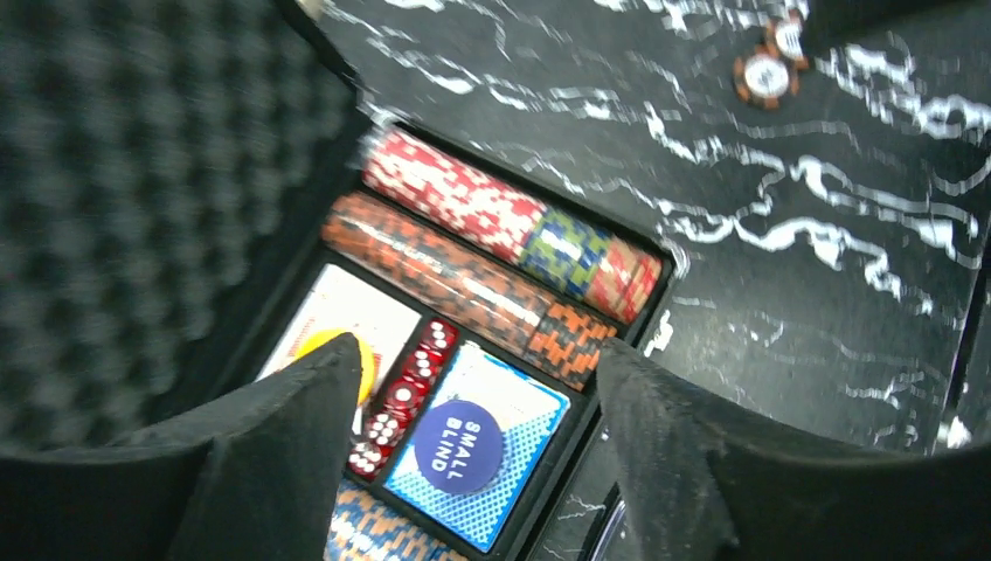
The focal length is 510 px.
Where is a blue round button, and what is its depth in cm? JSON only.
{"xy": [459, 435], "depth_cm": 26.3}
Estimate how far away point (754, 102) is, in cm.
32.2
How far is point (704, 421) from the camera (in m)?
0.08
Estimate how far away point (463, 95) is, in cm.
34.9
